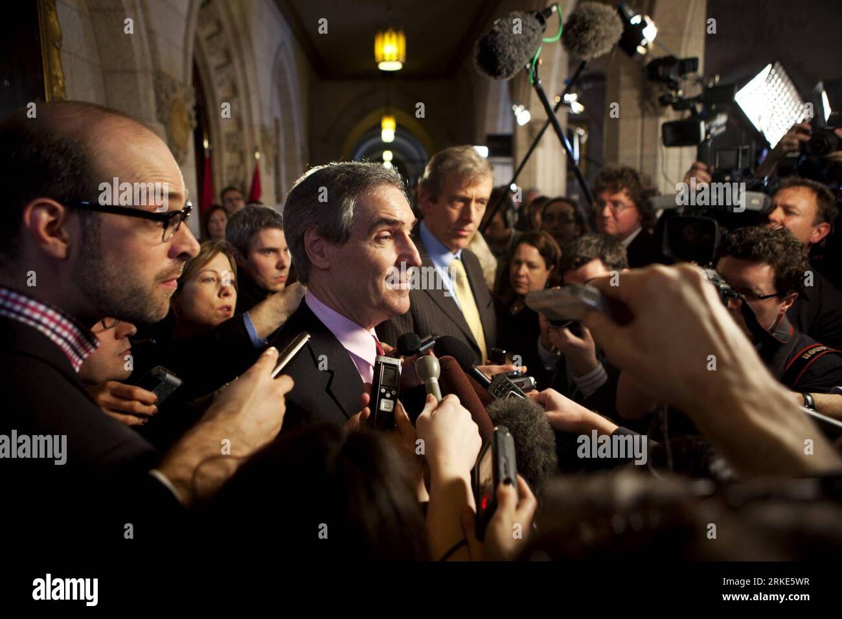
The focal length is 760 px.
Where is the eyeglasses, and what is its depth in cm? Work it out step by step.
Position in the image: (131, 212)
Endpoints: (65, 204), (184, 221)
Size in the image = √((184 − 65)² + (221 − 204)²) = 120 px
Physical size ≈ 15.3 cm
Distance = focal length × physical size / size in the image = 760 × 15.3 / 120 = 96.9 cm
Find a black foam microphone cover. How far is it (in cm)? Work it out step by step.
Position in the image: (508, 45)
Endpoints: (480, 72), (536, 16)
Size in the image = √((536 − 480)² + (72 − 16)²) = 79 px
Physical size ≈ 18.2 cm
Distance = focal length × physical size / size in the image = 760 × 18.2 / 79 = 175.1 cm
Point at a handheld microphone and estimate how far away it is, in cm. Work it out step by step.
Position in the image: (528, 438)
Endpoints: (508, 397), (548, 480)
Size in the image = √((548 − 508)² + (480 − 397)²) = 92 px
Physical size ≈ 11.9 cm
Distance = focal length × physical size / size in the image = 760 × 11.9 / 92 = 98.3 cm
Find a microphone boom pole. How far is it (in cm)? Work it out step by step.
Position in the image: (541, 134)
Endpoints: (483, 232), (583, 59)
Size in the image = √((583 − 483)² + (232 − 59)²) = 200 px
Physical size ≈ 52.3 cm
Distance = focal length × physical size / size in the image = 760 × 52.3 / 200 = 198.7 cm
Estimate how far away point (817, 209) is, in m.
1.675
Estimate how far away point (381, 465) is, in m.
0.757
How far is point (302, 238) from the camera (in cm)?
127.4
